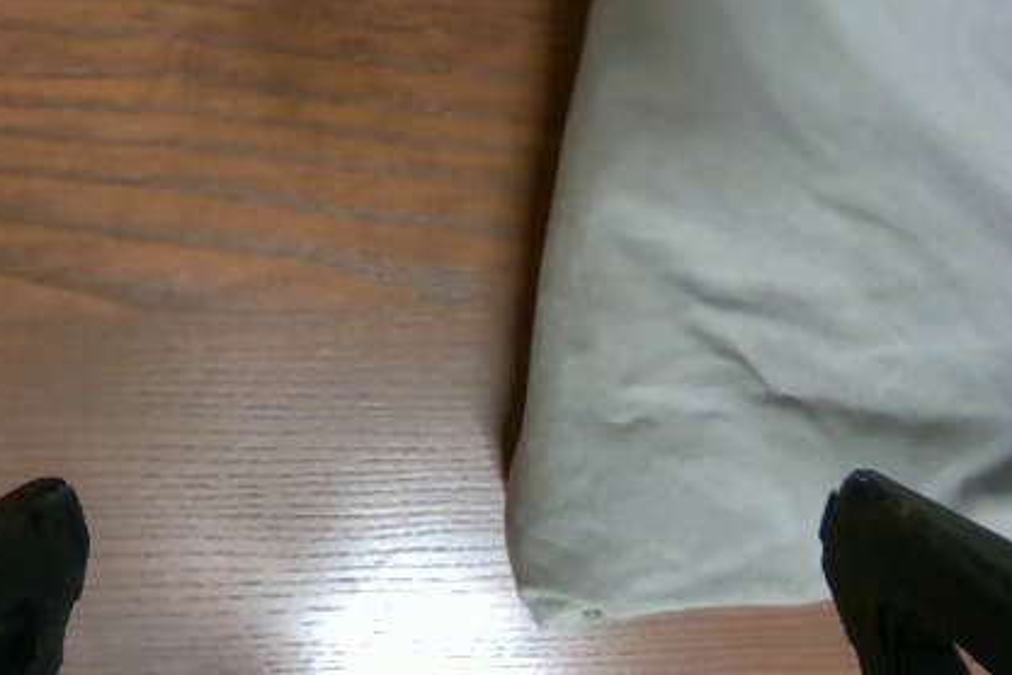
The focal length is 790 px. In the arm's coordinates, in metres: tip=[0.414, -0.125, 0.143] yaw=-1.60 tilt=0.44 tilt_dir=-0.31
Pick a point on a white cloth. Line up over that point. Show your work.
White cloth: pixel (896, 168)
Where the gripper would land: (390, 328)
Error right in the image ≈ 0.170 m
Error up in the image ≈ 0.053 m
Image right, in the arm's axes = (cos(yaw), sin(yaw)) = (cos(-1.60), sin(-1.60)) = (-0.029, -1.000)
Image up, in the arm's axes = (-sin(yaw), cos(yaw)) = (1.000, -0.029)
Move = error right * image right + error up * image up = 0.170 * (-0.029, -1.000) + 0.053 * (1.000, -0.029) = (0.048, -0.172) m
New position = tip + move = (0.414, -0.125) + (0.048, -0.172) = (0.462, -0.297) m
Length of the move = sqrt(0.048^2 + (-0.172)^2) = 0.179 m
Lined up already (within 0.02 m)? 0.179 >= 0.02, so no
